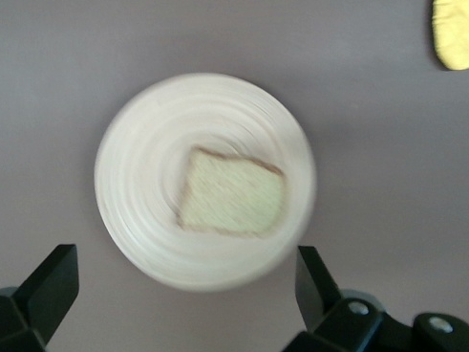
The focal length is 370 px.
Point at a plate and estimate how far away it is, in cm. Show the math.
Position in the image: (217, 113)
Opposite edges: (156, 83), (254, 278)
Size in the image = √((254 − 156)² + (278 − 83)²) = 218 px
True size ≈ 32.6 cm
Depth = focal length × true size / size in the image = 370 × 32.6 / 218 = 55.3 cm
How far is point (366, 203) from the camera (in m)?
0.576
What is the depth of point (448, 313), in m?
0.611
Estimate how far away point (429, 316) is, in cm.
10.0
